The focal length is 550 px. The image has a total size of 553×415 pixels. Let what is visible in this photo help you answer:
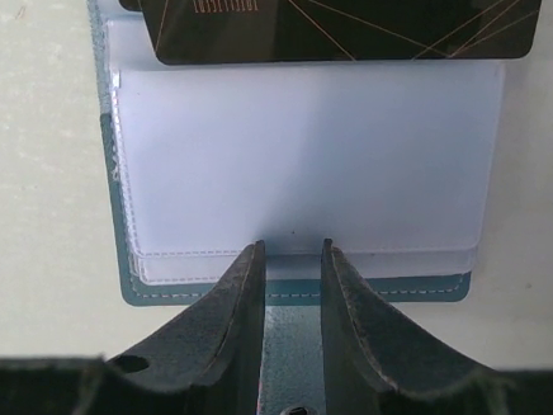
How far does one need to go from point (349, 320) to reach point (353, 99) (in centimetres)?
6.3

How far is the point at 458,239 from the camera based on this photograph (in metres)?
0.15

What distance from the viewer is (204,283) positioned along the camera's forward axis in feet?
0.52

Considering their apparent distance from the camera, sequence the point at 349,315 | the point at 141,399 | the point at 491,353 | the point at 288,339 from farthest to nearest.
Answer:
1. the point at 491,353
2. the point at 288,339
3. the point at 349,315
4. the point at 141,399

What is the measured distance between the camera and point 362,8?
0.391 feet

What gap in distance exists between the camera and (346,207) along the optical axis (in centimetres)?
14.7

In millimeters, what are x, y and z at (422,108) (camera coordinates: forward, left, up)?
(136, -37, 25)

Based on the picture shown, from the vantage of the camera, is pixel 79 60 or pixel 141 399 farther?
pixel 79 60

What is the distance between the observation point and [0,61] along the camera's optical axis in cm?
13.9

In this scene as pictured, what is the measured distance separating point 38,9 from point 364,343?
11.2 cm

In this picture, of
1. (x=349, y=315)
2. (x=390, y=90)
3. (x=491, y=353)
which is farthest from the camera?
(x=491, y=353)

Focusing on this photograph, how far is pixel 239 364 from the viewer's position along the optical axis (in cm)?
8.2

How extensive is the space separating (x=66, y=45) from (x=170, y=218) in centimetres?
5.1

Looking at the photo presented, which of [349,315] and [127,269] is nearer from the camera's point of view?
[349,315]

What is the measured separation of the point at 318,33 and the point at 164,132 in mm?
46

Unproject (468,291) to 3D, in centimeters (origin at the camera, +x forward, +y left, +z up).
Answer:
(17.1, -6.1, -2.6)

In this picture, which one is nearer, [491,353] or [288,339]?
[288,339]

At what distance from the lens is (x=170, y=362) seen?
75mm

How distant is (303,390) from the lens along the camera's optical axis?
151 mm

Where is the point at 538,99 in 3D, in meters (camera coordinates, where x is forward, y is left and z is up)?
(0.147, -0.072, 0.030)

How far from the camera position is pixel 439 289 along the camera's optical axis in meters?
0.16

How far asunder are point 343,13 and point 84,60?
0.220 ft
